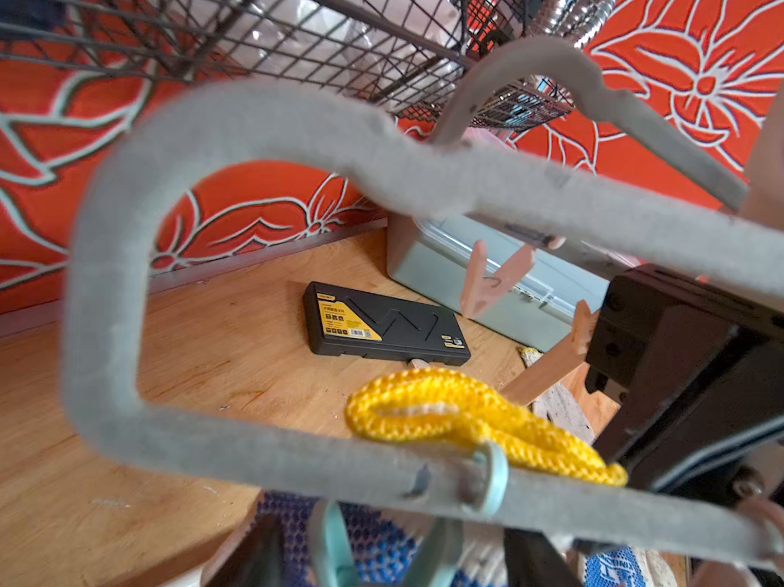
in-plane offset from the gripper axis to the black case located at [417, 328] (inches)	1.4 to the right, 6.4 down
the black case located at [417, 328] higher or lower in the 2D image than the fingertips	higher
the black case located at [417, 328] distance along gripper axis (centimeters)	40.0
